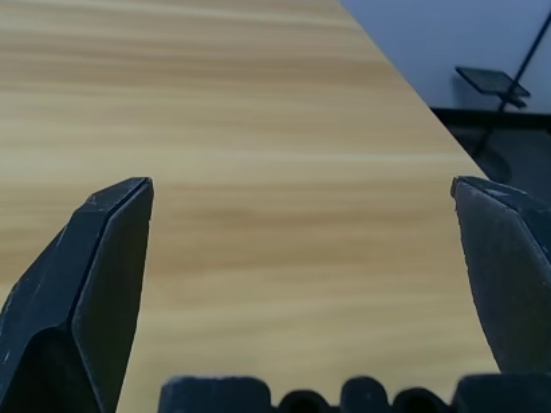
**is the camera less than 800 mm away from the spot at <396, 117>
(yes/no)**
yes

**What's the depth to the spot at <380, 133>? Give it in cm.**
38.6 cm

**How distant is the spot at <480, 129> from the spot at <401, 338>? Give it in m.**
2.077 m

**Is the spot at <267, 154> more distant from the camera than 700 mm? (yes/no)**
no

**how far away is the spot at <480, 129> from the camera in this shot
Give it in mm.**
2142 mm

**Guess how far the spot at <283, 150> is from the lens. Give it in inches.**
13.4 in

